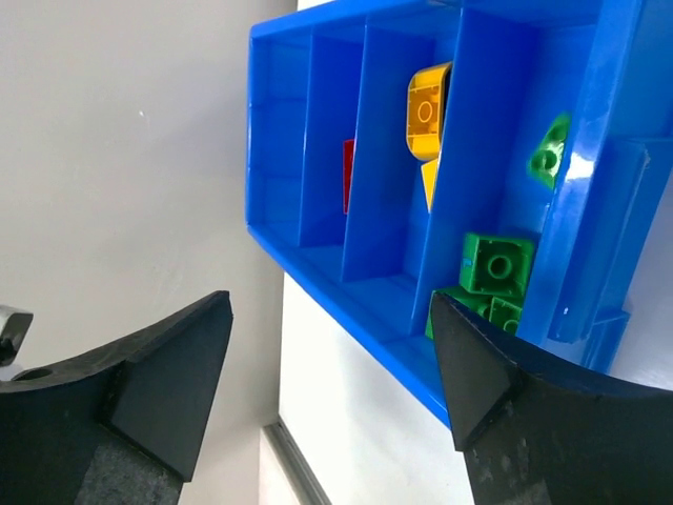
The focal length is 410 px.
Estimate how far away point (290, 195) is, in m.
0.448
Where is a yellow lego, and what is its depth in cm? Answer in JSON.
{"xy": [428, 83], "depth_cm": 26.4}
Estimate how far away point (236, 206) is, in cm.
57.0
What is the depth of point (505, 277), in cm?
22.4
